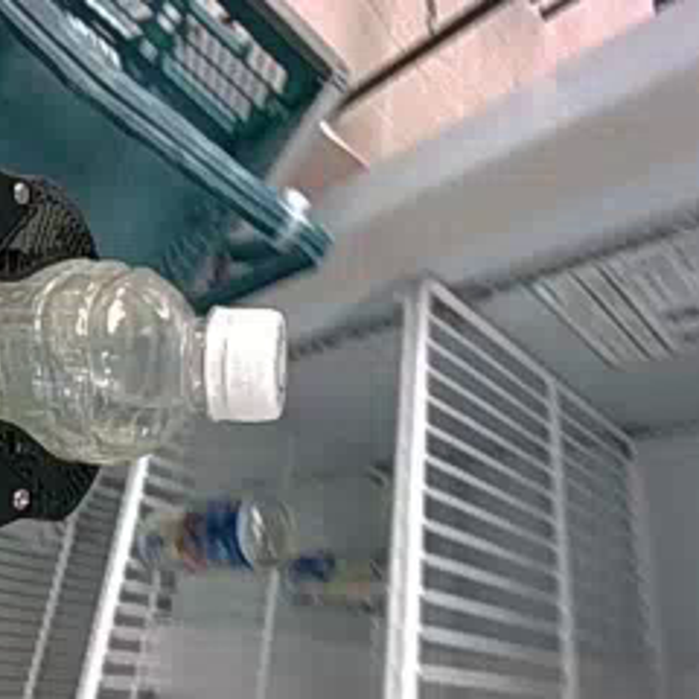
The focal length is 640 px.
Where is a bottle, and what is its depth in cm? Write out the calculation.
Location: (231, 534)
Edges: (214, 499), (214, 569)
Apparent size = 569 − 499 = 70 px
Physical size ≈ 4.8 cm
Distance from the camera = focal length × physical size ÷ apparent size = 640 × 4.8 ÷ 70 = 43.9 cm
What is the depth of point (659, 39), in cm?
25.3
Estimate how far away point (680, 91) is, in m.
0.248
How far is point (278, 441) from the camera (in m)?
0.675
